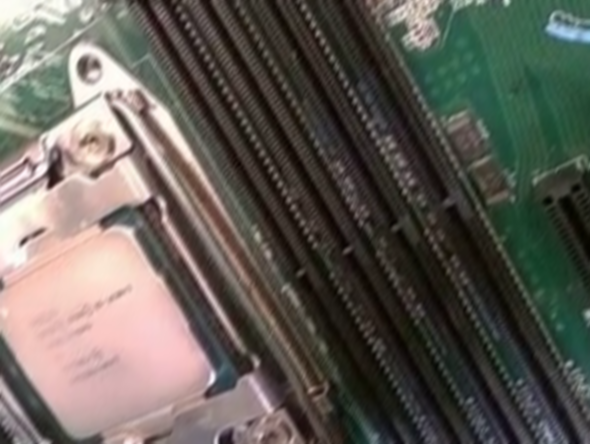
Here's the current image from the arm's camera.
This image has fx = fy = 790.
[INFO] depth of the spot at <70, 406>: 169 millimetres
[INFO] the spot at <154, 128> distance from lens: 151 millimetres
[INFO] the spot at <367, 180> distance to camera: 141 millimetres
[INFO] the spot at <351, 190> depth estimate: 144 millimetres
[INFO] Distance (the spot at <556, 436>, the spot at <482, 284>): 33 millimetres
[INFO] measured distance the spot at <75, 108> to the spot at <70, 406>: 65 millimetres
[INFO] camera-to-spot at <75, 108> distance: 156 millimetres
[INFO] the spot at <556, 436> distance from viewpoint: 147 millimetres
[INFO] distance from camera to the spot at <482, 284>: 142 millimetres
